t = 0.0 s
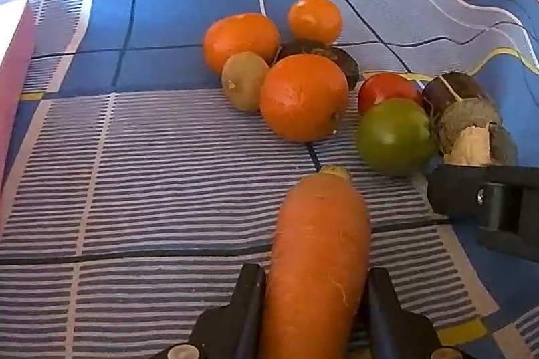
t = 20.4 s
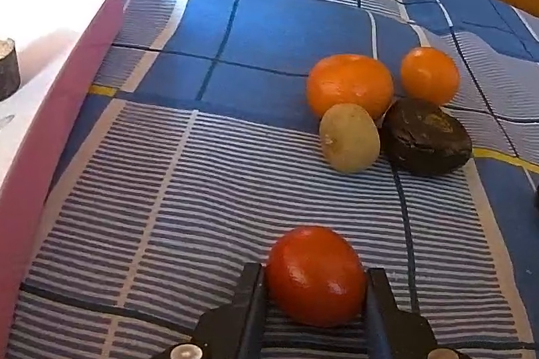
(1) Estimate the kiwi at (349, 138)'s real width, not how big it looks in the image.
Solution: Roughly 2.5 cm
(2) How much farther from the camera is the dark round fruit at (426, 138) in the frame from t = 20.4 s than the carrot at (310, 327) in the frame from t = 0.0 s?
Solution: 7.9 cm
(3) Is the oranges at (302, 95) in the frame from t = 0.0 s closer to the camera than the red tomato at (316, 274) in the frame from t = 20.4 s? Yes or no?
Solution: No
